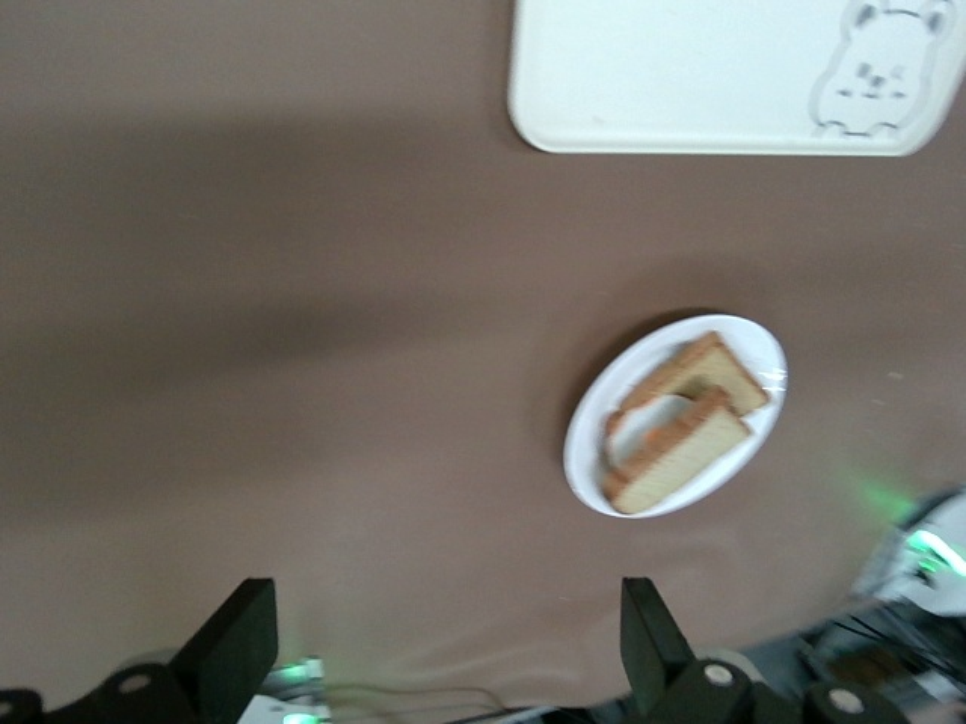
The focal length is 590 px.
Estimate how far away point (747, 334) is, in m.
0.51
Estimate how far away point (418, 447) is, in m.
0.48
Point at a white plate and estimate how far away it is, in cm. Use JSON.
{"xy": [749, 340], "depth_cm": 51.1}
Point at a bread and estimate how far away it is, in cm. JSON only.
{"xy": [705, 430], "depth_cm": 49.6}
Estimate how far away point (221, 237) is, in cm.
35.5
